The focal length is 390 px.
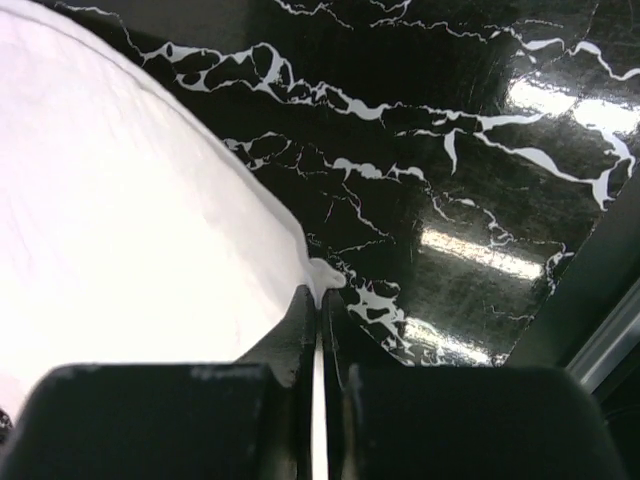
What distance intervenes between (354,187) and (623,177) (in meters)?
0.13

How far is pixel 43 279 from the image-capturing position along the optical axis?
39.1cm

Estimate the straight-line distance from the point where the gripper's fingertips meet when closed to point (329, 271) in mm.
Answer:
118

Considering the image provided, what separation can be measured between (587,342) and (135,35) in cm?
32.8

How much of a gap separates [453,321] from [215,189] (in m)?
0.18

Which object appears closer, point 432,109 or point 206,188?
point 432,109

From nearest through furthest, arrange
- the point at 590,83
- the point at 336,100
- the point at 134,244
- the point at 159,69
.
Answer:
the point at 590,83, the point at 336,100, the point at 159,69, the point at 134,244

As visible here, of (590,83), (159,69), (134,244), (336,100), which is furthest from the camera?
(134,244)

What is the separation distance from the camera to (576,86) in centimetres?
17.3

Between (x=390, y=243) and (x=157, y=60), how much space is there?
18.1 centimetres

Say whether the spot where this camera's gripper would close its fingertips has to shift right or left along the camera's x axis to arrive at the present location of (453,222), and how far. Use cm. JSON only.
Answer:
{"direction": "right", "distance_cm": 7.5}

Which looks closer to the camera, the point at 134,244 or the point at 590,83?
the point at 590,83

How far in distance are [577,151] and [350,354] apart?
16.8 centimetres

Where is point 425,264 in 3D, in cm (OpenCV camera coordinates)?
(6.2, 1.2, 24.0)

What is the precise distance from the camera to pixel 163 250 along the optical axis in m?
0.31

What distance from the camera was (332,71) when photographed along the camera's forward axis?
8.10 inches

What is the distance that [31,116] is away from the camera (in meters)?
0.29

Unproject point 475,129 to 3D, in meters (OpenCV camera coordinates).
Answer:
(0.076, -0.058, 0.196)

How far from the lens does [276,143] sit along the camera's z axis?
23.6cm

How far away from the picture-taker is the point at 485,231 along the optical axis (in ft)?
0.72

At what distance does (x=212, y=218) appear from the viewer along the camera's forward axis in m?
0.28

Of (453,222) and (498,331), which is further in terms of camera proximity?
(498,331)

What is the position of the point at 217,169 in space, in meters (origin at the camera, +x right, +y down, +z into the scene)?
(-0.069, -0.048, 0.253)

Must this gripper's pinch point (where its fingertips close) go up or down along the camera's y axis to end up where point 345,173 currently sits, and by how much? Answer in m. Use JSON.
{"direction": "up", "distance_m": 0.061}

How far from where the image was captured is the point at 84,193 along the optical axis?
0.31m

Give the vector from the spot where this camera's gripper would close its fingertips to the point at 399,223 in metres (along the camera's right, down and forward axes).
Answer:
(0.047, -0.032, 0.084)

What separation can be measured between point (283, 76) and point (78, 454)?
215 mm
